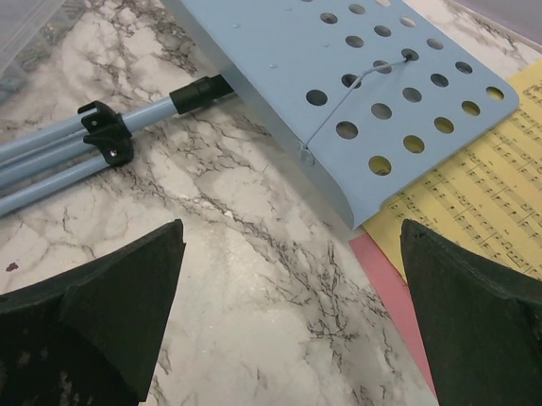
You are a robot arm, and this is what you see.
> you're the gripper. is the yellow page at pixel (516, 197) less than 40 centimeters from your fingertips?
yes
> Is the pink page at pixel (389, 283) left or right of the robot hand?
The answer is right.
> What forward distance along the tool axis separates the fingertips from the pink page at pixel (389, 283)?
45 millimeters ahead.
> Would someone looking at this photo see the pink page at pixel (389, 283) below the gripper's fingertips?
Yes.
